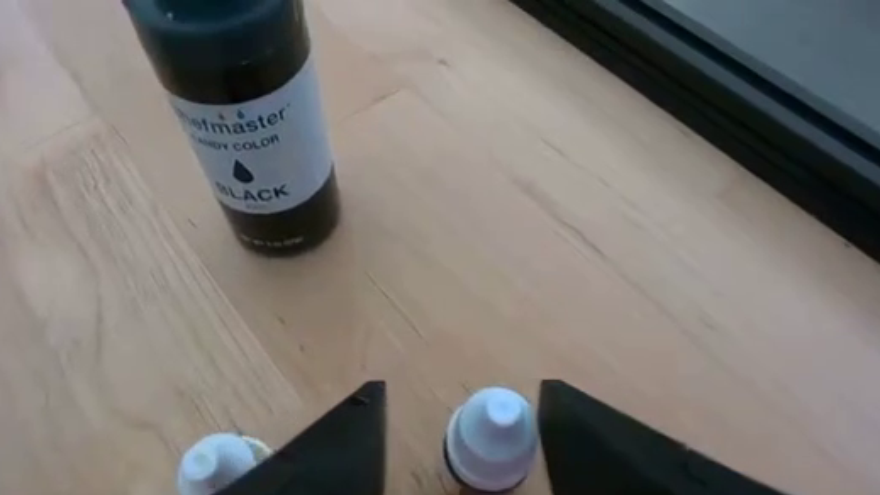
grip width for the white cap at pixel column 494, row 426: 17 mm
Euclidean distance the black food-colour bottle at pixel column 226, row 44 to the white cap at pixel column 494, row 426: 85 mm
